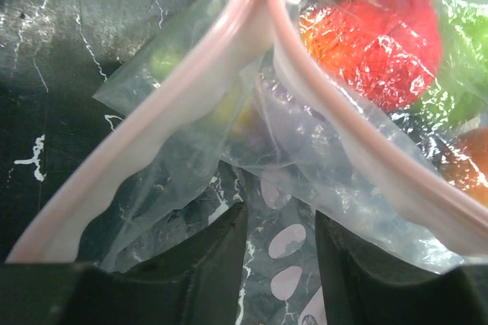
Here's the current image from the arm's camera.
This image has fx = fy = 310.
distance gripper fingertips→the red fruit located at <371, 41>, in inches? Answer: My estimate: 3.5 in.
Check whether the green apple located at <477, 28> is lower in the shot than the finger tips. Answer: No.
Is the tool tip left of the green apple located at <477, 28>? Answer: Yes.
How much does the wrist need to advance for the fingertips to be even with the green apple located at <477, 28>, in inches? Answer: 3.1 in ahead.
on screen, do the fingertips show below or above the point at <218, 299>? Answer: The fingertips appear above the point at <218, 299> in the picture.
